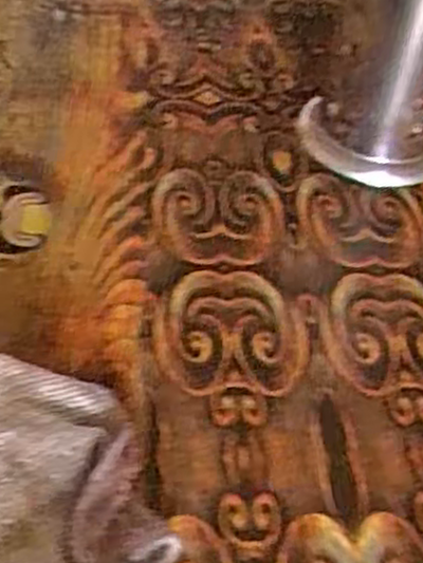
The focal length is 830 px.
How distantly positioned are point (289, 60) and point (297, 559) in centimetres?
47.0

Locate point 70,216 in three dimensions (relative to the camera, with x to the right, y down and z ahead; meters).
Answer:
(-0.095, -0.044, 0.563)

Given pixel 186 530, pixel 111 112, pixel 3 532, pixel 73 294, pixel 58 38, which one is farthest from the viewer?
pixel 58 38

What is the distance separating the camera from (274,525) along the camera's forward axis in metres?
0.415

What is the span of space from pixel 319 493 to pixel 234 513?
0.153 ft

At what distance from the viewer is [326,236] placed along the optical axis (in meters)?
0.575

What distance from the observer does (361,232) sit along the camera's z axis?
22.83 inches

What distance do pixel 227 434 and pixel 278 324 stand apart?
0.088 m

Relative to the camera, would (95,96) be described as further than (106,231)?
Yes

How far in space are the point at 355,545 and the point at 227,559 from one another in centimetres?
6.5

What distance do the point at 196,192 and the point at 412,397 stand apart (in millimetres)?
214

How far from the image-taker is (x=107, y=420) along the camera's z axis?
0.428 m

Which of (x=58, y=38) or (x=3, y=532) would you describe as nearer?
(x=3, y=532)

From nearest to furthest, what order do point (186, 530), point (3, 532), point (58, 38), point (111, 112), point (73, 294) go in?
point (3, 532)
point (186, 530)
point (73, 294)
point (111, 112)
point (58, 38)

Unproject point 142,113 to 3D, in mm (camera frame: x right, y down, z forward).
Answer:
(-54, -132, 656)

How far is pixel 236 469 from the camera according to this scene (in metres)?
0.438

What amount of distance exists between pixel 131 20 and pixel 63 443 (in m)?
0.460

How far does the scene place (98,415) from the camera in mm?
427

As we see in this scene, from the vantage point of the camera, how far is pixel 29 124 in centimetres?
63.2

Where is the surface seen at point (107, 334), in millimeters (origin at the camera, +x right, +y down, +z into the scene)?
(-61, 31, 491)

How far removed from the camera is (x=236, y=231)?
0.567 metres

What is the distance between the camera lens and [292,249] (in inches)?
22.15

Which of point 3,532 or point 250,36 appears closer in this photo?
point 3,532
